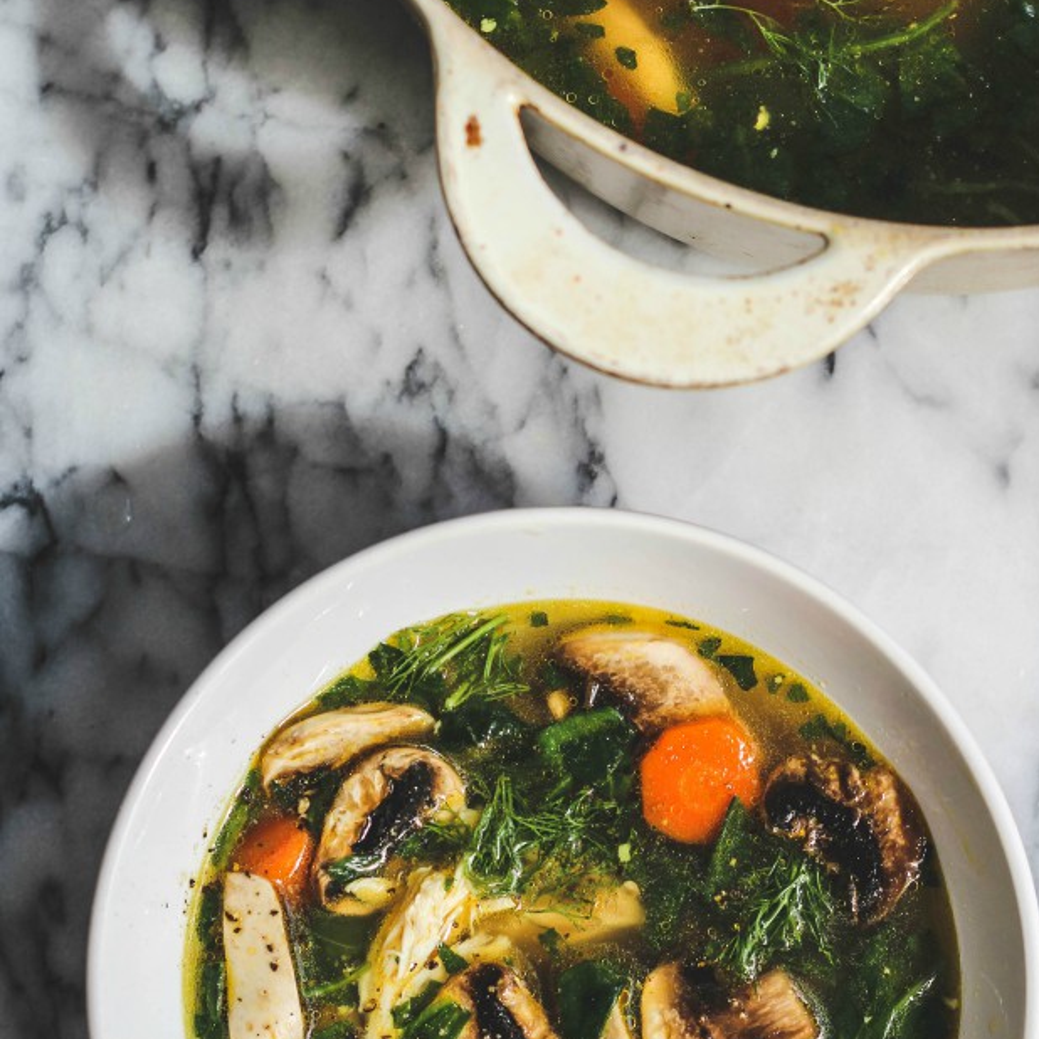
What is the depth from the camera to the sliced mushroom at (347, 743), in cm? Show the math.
Opposite edges: (259, 762), (433, 717)
Actual size across the line of sight ≈ 3.9 cm
Size in pixels = √((433 - 259)² + (762 - 717)²) = 180 px
Focal length ≈ 3550 px
Distance from the camera = focal length · actual size / size in pixels = 3550 · 3.9 / 180 = 76.9 cm
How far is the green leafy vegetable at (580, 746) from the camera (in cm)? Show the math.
Opposite edges: (536, 745), (633, 745)
Actual size across the line of sight ≈ 2.1 cm
Size in pixels = 633 - 536 = 97 px
Distance from the camera = focal length · actual size / size in pixels = 3550 · 2.1 / 97 = 76.9 cm
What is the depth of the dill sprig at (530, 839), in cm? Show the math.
Opposite edges: (463, 855), (618, 854)
Actual size across the line of sight ≈ 3.4 cm
Size in pixels = √((618 - 463)² + (855 - 854)²) = 155 px
Distance from the camera = focal length · actual size / size in pixels = 3550 · 3.4 / 155 = 77.9 cm
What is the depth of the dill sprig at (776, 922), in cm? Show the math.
Opposite edges: (805, 856), (723, 967)
Actual size across the line of sight ≈ 3.0 cm
Size in pixels = √((805 - 723)² + (967 - 856)²) = 138 px
Distance from the camera = focal length · actual size / size in pixels = 3550 · 3.0 / 138 = 77.2 cm
